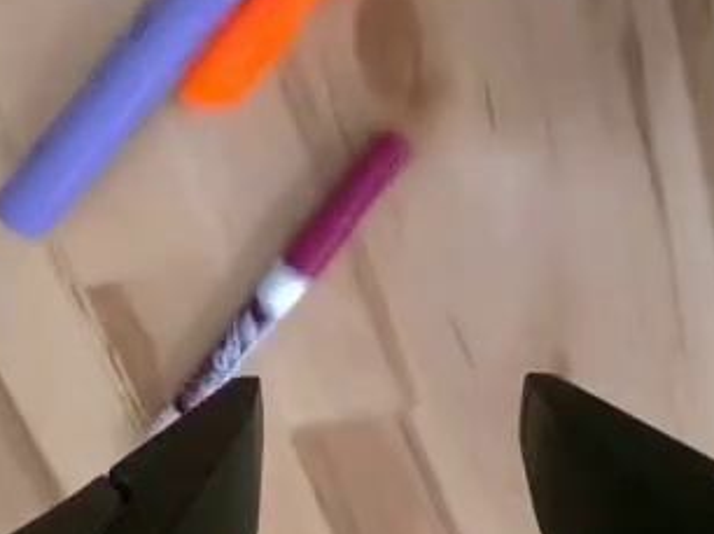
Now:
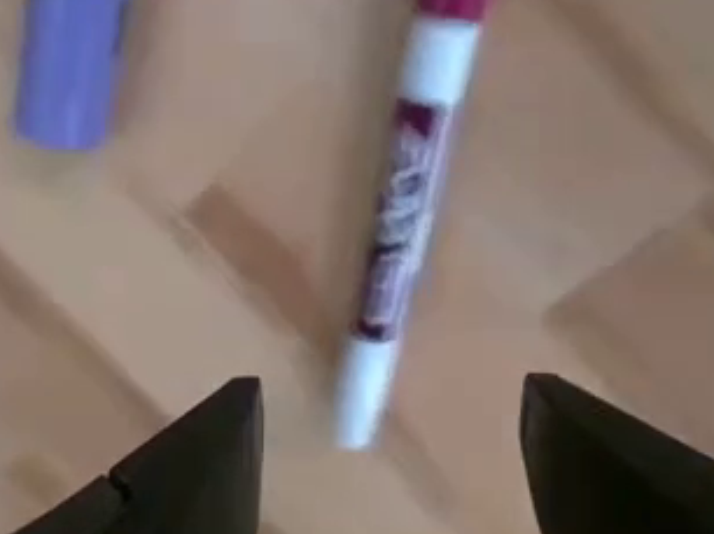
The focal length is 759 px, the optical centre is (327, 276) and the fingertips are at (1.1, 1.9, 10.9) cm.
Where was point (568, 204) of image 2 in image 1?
[325, 384]
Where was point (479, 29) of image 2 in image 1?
[312, 282]
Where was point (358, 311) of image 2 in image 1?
[179, 393]
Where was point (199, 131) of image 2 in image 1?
[119, 249]
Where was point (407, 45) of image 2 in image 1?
[268, 273]
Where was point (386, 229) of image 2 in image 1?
[220, 359]
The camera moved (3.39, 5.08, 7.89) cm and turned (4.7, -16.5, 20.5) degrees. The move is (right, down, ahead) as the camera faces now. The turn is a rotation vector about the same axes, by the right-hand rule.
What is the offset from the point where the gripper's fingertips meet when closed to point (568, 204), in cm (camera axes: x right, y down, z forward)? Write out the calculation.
Match in image 1: (325, 384)
Lens distortion: small
Corrected for the turn = (325, 384) rotated by (-4.7, 16.5, -20.5) degrees = (600, 407)
Shift in y = 407 - 204 = 203 px
Pixels from centre = 407 - 276 = 131 px
Depth = (focal length · move down - pixels from centre · move ahead) / shift = (759 · 5.08 - 131 · 7.89) / 203 = (3855.72 - 1033.59) / 203 = 2822.13 / 203 = 13.9 cm
Right of the camera = (x - centre x) · depth / focal length = (568 - 327) · 13.9 / 759 = 4.4 cm
Down from the camera = (y - centre y) · depth / focal length = (204 - 276) · 13.9 / 759 = -1.3 cm
From the fingertips = (right, down, depth) - fingertips = (4.4, -1.3, 13.9) - (1.1, 1.9, 10.9) = (3.3, -3.2, 3.0) cm
Between the fingers? no
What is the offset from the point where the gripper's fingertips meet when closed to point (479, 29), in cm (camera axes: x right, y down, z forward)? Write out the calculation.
Match in image 1: (312, 282)
Lens distortion: small
Corrected for the turn = (312, 282) rotated by (-4.7, 16.5, -20.5) degrees = (546, 310)
Shift in y = 310 - 29 = 281 px
Pixels from centre = 310 - 276 = 34 px
Depth = (focal length · move down - pixels from centre · move ahead) / shift = (759 · 5.08 - 34 · 7.89) / 281 = (3855.72 - 268.26) / 281 = 3587.46 / 281 = 12.8 cm
Right of the camera = (x - centre x) · depth / focal length = (479 - 327) · 12.8 / 759 = 2.6 cm
Down from the camera = (y - centre y) · depth / focal length = (29 - 276) · 12.8 / 759 = -4.2 cm
From the fingertips = (right, down, depth) - fingertips = (2.6, -4.2, 12.8) - (1.1, 1.9, 10.9) = (1.5, -6.1, 1.9) cm
Between the fingers? no
